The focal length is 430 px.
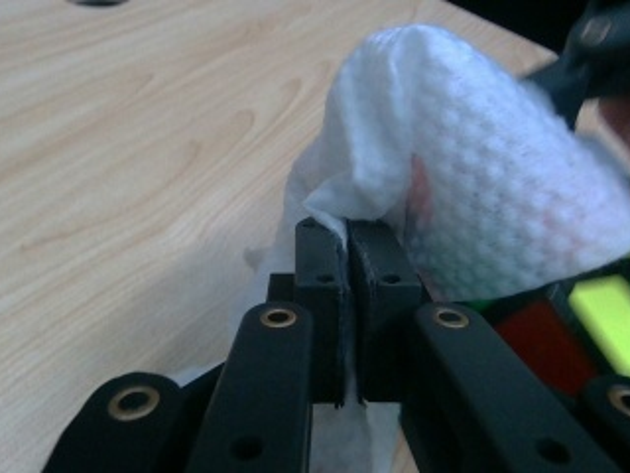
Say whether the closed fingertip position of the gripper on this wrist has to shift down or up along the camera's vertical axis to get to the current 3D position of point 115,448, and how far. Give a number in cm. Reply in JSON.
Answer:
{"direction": "down", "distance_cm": 1.8}

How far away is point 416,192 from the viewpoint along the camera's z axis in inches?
3.50

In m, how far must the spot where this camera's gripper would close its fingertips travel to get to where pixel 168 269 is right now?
0.093

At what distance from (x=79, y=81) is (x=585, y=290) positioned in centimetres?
26.3

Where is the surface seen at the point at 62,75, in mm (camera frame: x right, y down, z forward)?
(-146, -93, 239)

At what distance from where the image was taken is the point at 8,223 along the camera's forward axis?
0.175 m

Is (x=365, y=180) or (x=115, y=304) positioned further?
(x=115, y=304)

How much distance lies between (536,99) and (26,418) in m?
0.167

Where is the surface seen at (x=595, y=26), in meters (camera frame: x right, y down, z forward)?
(0.062, -0.047, 0.097)

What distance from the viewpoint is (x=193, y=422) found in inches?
2.43

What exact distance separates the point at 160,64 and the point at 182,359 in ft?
0.634

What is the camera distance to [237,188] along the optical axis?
0.698 feet

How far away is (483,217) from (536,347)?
0.030 m

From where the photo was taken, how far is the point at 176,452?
54 millimetres

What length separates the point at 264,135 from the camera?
242 millimetres

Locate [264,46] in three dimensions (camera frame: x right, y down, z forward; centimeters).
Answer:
(-3.6, -13.4, 29.9)

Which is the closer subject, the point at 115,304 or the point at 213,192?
the point at 115,304

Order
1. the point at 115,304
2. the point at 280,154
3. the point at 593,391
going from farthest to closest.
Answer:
1. the point at 280,154
2. the point at 115,304
3. the point at 593,391

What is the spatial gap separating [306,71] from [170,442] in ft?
0.900

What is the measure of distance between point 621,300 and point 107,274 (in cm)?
16.7

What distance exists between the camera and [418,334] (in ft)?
0.227

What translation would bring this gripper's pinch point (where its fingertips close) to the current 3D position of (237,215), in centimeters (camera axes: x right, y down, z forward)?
(-4.2, -1.7, 8.8)

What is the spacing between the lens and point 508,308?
7.9 centimetres

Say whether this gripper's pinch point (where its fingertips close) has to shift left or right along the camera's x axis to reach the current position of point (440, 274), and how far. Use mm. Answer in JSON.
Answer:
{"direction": "right", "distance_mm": 21}

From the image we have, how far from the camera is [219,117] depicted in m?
0.243

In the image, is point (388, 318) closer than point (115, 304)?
Yes

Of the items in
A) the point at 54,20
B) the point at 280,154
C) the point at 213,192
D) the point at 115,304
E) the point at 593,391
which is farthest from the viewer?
the point at 54,20
